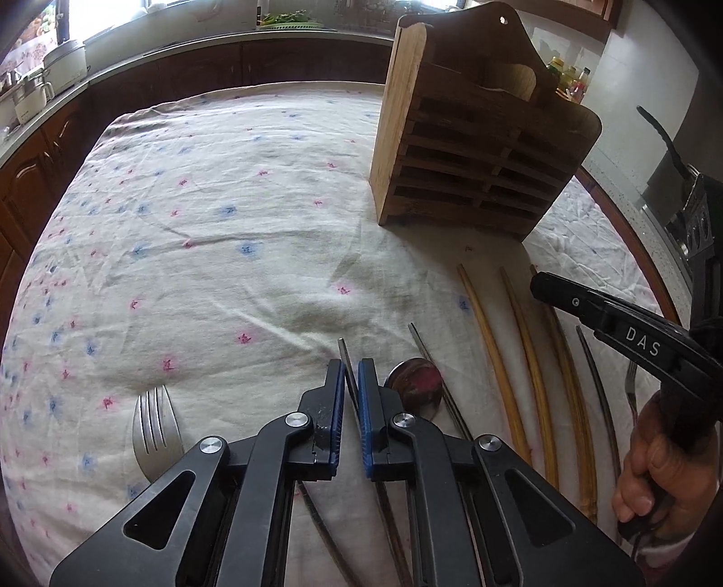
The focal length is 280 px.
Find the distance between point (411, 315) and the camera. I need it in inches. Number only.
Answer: 6.1
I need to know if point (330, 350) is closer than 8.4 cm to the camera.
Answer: No.
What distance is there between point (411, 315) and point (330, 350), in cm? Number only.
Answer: 5.1
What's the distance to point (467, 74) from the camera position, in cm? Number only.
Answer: 13.4
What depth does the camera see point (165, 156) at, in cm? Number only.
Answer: 21.3
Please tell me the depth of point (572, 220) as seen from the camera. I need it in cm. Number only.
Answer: 26.5
